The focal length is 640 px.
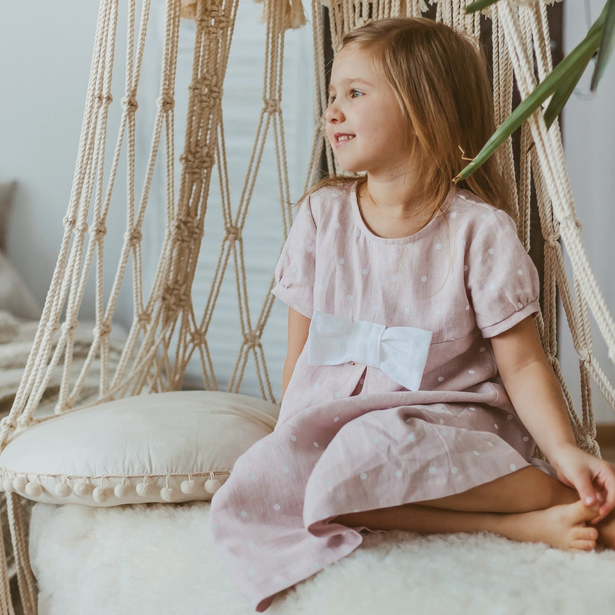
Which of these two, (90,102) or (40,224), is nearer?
(90,102)

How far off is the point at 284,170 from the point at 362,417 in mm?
631

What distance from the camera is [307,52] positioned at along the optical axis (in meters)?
1.60

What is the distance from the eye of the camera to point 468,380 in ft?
2.67

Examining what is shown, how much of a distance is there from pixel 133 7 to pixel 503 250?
0.59m

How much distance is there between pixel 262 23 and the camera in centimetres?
111

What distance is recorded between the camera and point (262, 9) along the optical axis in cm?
109

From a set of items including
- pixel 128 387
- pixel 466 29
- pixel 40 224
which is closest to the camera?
pixel 466 29

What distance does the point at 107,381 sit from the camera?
1.05m

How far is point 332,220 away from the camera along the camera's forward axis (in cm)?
90

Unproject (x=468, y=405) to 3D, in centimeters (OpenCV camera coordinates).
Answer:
(20, 12, 79)

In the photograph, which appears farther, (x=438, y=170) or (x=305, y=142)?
(x=305, y=142)

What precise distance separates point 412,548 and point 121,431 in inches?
15.4

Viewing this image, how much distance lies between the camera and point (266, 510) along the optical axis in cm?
68

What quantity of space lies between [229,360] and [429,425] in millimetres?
1138

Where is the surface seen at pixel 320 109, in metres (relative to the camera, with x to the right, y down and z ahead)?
(0.03, -0.40, 1.29)

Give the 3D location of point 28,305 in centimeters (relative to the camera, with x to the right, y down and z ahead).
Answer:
(-79, 0, 181)

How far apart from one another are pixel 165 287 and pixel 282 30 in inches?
19.6

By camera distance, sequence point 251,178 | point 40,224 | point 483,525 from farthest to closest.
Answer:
point 40,224
point 251,178
point 483,525

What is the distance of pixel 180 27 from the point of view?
1635 millimetres

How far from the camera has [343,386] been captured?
0.83 meters

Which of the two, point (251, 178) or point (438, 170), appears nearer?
point (438, 170)

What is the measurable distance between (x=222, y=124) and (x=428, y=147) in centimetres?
45
